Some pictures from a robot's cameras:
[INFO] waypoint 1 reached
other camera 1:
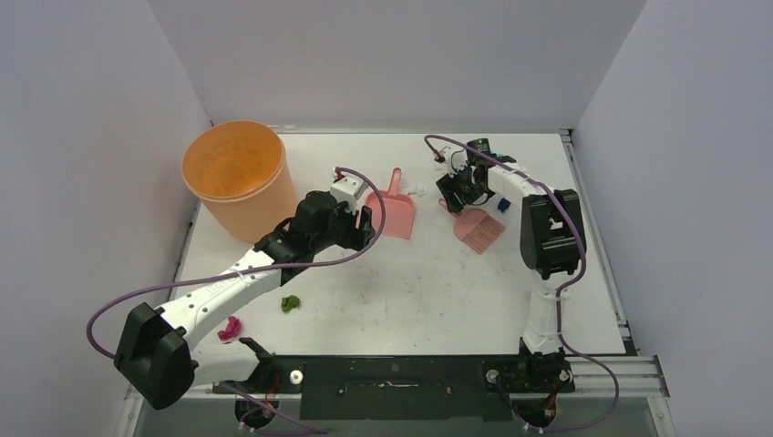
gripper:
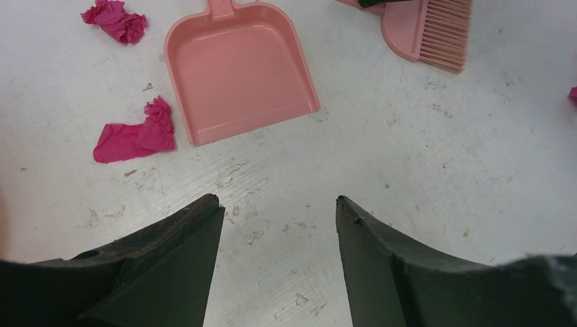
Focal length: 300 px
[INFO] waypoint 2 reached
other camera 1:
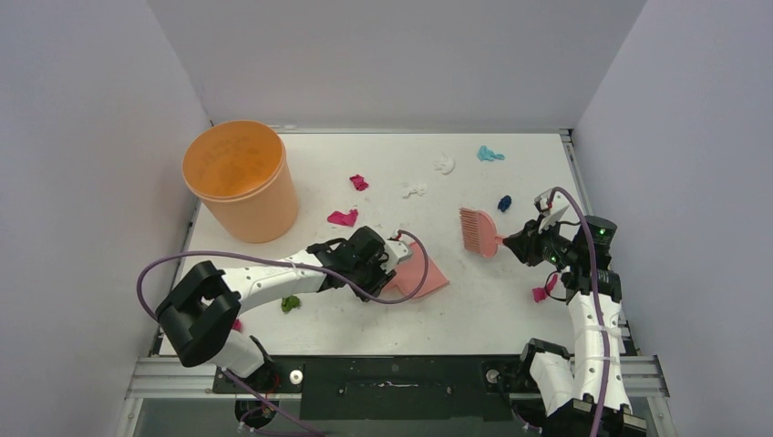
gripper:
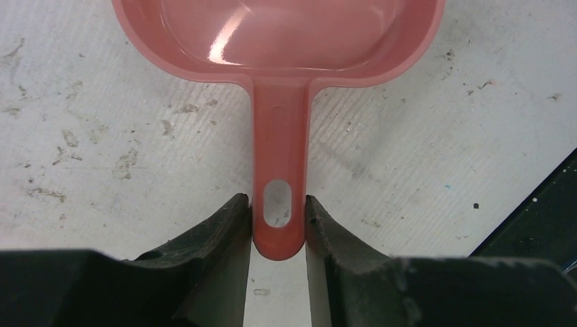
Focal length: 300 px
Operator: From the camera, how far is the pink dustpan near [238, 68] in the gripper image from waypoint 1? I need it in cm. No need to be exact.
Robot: Approximately 33 cm.
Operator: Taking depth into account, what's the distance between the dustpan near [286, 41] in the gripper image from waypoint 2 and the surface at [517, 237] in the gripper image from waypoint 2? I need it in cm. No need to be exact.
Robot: Just about 20 cm.
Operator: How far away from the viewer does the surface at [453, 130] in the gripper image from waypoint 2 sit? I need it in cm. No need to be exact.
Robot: It's 17 cm away.
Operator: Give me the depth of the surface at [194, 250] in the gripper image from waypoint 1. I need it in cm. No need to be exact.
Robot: 11 cm, roughly.
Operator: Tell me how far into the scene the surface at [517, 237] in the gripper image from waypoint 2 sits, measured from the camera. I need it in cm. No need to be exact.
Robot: About 20 cm.
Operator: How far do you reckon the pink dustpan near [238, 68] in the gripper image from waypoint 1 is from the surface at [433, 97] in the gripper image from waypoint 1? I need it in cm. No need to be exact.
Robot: Just about 24 cm.
